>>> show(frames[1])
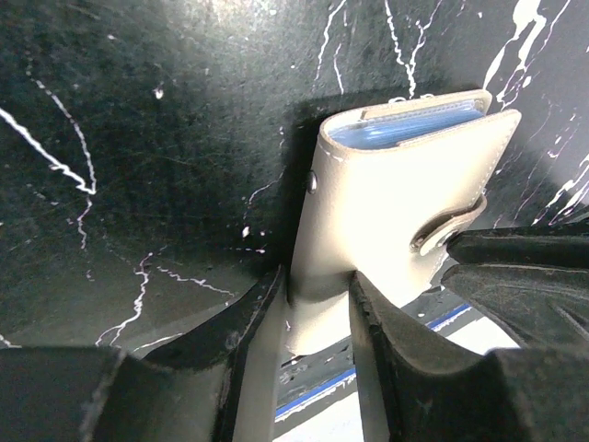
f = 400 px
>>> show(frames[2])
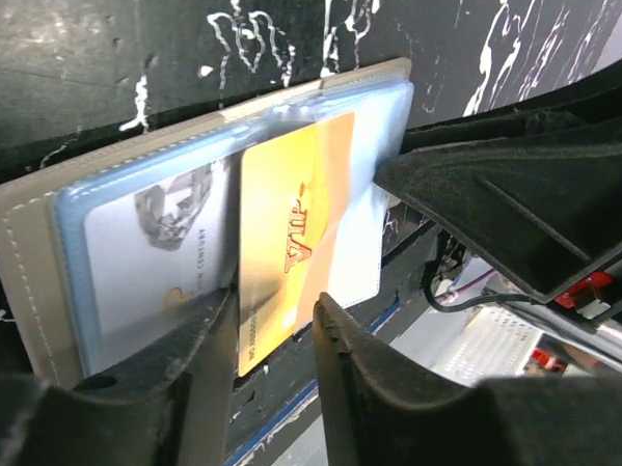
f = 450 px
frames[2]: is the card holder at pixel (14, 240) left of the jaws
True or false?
true

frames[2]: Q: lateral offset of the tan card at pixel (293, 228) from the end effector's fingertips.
0.7 centimeters to the right, roughly.

